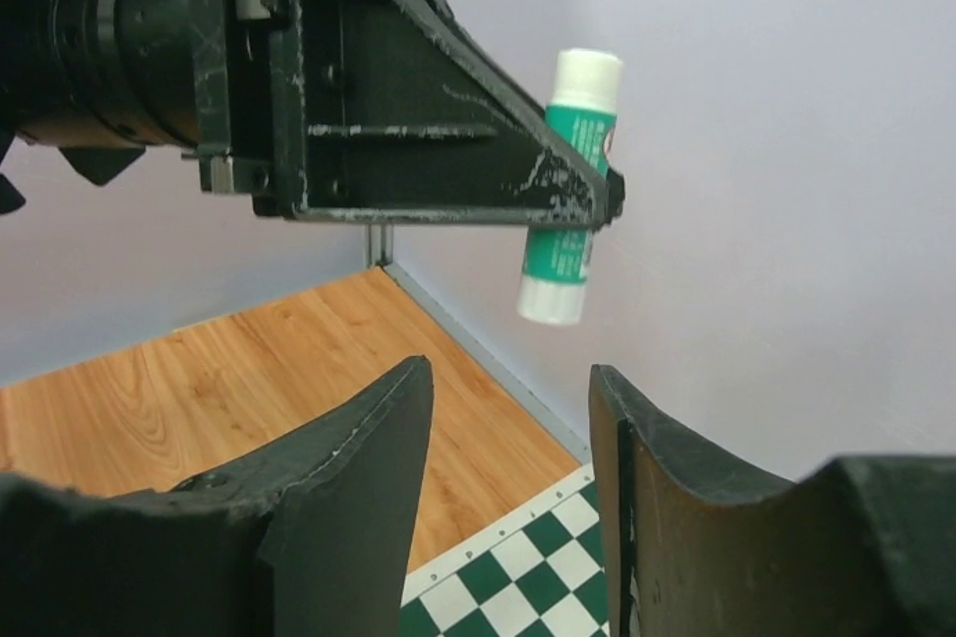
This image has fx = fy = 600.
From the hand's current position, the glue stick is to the right.
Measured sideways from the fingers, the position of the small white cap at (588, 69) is 0.8 inches right.
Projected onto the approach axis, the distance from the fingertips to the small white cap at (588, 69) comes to 2.4 inches.
